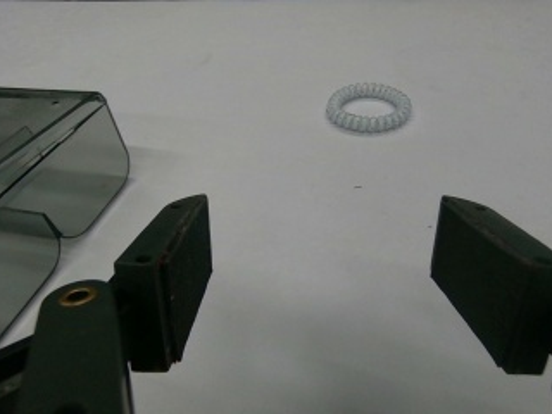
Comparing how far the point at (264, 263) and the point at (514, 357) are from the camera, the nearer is the point at (514, 357).
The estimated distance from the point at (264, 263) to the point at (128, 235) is 7cm.
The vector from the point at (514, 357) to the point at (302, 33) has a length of 34cm.
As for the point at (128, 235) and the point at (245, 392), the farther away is the point at (128, 235).
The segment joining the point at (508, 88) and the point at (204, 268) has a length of 25cm.
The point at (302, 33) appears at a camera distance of 35cm.
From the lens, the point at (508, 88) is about 24cm away.
